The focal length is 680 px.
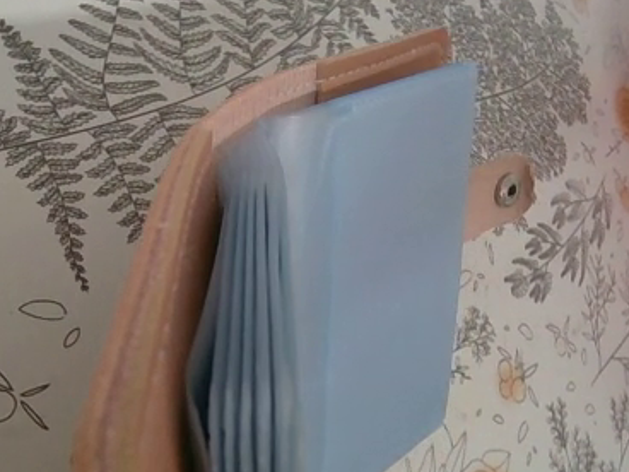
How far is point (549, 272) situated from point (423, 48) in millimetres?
153

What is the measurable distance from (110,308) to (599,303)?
0.228 metres

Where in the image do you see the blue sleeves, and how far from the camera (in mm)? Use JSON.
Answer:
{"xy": [363, 272], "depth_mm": 135}

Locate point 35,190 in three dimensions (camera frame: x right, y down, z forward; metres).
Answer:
(-0.058, -0.010, 0.135)

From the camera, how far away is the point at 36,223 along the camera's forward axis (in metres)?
0.134

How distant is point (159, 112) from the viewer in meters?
0.163

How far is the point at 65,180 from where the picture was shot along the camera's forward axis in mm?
140

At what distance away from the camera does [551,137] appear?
11.96 inches

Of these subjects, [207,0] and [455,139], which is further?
[207,0]

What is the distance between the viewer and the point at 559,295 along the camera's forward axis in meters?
0.278

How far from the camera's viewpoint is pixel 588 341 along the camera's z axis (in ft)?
0.940

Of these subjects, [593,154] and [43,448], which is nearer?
[43,448]

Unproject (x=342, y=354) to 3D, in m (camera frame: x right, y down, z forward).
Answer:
(0.005, 0.024, 0.137)

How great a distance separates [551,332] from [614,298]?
60 mm

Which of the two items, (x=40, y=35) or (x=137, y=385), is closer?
(x=137, y=385)

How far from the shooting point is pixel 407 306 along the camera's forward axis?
15.3 centimetres

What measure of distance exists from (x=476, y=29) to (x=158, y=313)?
24.9 cm

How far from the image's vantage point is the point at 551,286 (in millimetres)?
276

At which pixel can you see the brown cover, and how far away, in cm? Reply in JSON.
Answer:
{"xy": [137, 443], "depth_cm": 5.0}
